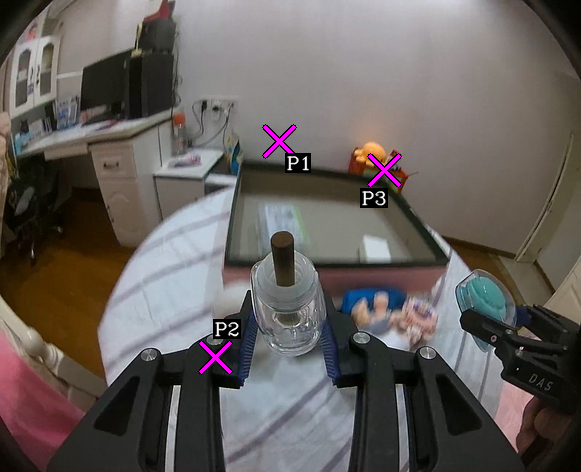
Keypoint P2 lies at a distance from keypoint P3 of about 50.3 inches.
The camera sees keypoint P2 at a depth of 2.7 inches.
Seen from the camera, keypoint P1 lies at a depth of 49.7 inches.
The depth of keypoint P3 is 44.2 inches.
